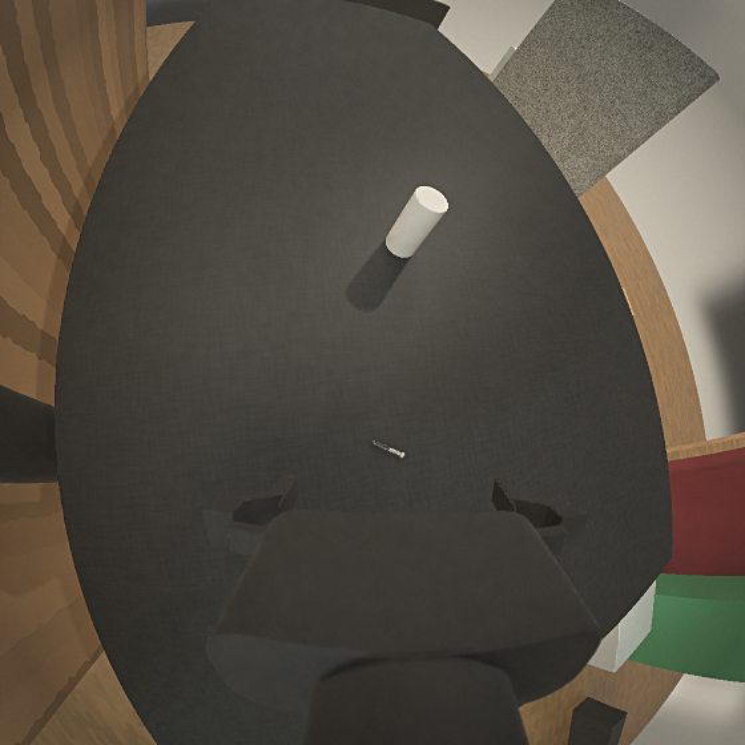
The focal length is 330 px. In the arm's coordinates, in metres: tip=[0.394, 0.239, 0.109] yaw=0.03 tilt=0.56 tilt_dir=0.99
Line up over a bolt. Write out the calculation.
Bolt: at (389, 448)
Where the gripper would land: (357, 484)
Offset right in the image ≈ 0.022 m
Offset up in the image ≈ 0.026 m
Image right, in the arm's axes = (cos(yaw), sin(yaw)) = (cos(0.03), sin(0.03)) = (1.000, 0.030)
Image up, in the arm's axes = (-sin(yaw), cos(yaw)) = (-0.030, 1.000)
Move = offset right * image right + offset up * image up = 0.022 * (1.000, 0.030) + 0.026 * (-0.030, 1.000) = (0.021, 0.027) m
Target = tip + move = (0.394, 0.239) + (0.021, 0.027) = (0.415, 0.266) m
Length of the move = sqrt(0.021^2 + 0.027^2) = 0.034 m
Lined up to begin with (within 0.02 m)? 0.034 >= 0.02, so no
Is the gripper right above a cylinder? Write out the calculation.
Cylinder: at (417, 221)
Where the gripper would land: (357, 484)
Offset right in the image ≈ 0.025 m
Offset up in the image ≈ 0.197 m
Image right, in the arm's axes = (cos(yaw), sin(yaw)) = (cos(0.03), sin(0.03)) = (1.000, 0.030)
Image up, in the arm's axes = (-sin(yaw), cos(yaw)) = (-0.030, 1.000)
Move = offset right * image right + offset up * image up = 0.025 * (1.000, 0.030) + 0.197 * (-0.030, 1.000) = (0.019, 0.198) m
Target = tip + move = (0.394, 0.239) + (0.019, 0.198) = (0.413, 0.437) m
Length of the move = sqrt(0.019^2 + 0.198^2) = 0.199 m
Lined up (within 0.02 m)? 0.199 >= 0.02, so no
